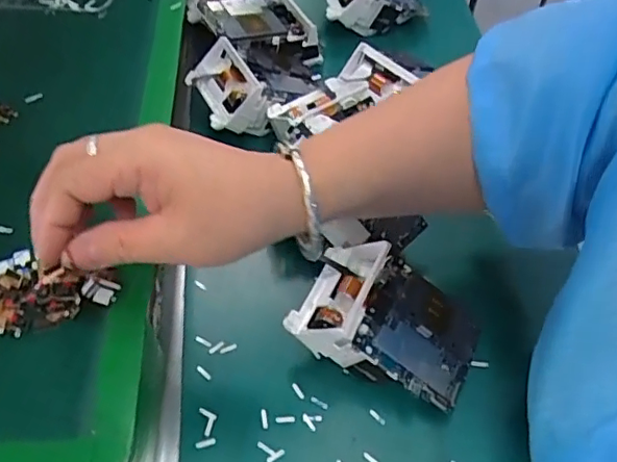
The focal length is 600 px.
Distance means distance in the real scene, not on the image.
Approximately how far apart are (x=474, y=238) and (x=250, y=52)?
25.3 centimetres

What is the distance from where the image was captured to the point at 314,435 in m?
0.367

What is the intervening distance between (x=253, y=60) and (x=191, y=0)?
12.7 cm

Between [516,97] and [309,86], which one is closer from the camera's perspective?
[516,97]

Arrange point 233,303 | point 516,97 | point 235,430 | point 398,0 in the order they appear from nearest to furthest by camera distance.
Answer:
1. point 516,97
2. point 235,430
3. point 233,303
4. point 398,0

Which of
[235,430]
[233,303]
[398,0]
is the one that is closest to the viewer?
[235,430]

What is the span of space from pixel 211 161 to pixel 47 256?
0.089 metres

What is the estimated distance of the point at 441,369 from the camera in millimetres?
371

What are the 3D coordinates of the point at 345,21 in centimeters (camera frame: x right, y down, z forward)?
(3.8, -21.2, 60.1)

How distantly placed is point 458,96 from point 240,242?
0.477 feet

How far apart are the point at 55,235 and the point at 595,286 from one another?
0.243 m

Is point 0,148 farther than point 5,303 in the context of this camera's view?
Yes

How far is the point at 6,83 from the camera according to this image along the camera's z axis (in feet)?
1.402

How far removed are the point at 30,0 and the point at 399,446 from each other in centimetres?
44.5

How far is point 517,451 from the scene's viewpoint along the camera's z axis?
0.367 metres

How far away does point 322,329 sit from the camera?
35.4 centimetres

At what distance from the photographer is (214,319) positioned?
409 millimetres

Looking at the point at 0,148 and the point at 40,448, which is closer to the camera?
the point at 40,448

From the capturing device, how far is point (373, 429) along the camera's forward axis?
0.369 m

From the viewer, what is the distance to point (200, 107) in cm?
50.5

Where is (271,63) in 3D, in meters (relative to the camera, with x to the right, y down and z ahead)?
(-0.033, -0.149, 0.532)

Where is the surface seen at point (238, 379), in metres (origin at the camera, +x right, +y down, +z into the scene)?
(-0.046, 0.096, 0.387)

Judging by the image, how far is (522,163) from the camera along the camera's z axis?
310 millimetres
